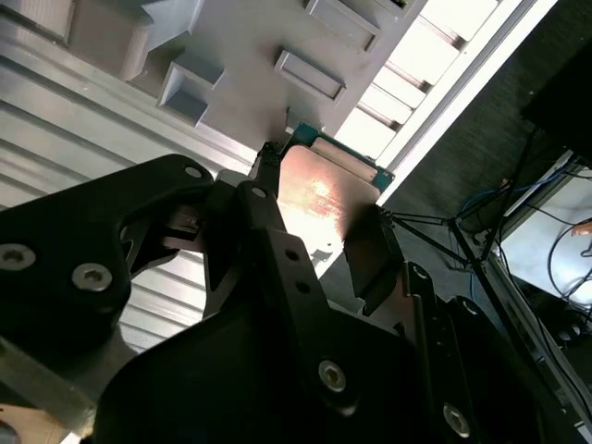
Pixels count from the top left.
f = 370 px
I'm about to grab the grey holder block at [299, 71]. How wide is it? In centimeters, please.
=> 1.9
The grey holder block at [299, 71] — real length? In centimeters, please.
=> 5.7
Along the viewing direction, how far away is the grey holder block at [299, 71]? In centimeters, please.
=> 28.5
